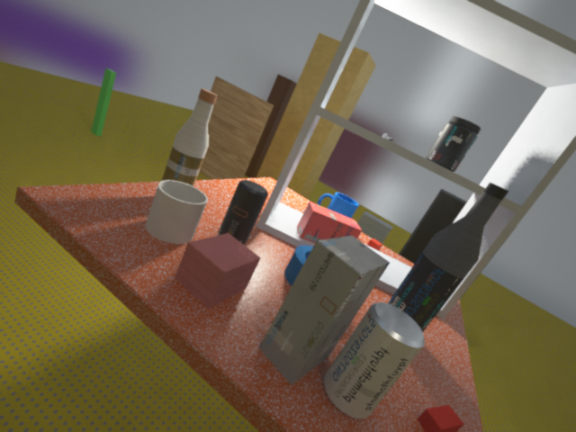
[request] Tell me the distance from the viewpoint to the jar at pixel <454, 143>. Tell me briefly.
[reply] I'd say 0.705 meters.
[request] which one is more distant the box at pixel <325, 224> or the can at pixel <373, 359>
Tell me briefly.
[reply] the box
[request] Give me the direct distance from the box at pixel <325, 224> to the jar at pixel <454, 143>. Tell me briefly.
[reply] 0.343 meters
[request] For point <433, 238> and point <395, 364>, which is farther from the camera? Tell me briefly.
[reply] I think point <433, 238>.
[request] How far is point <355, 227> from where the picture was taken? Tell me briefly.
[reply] It's 0.731 meters away.
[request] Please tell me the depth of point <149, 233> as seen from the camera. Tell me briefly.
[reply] About 0.505 meters.
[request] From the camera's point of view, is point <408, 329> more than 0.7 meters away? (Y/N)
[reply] N
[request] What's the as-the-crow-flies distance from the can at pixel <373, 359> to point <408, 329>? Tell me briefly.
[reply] They're about 0.050 meters apart.
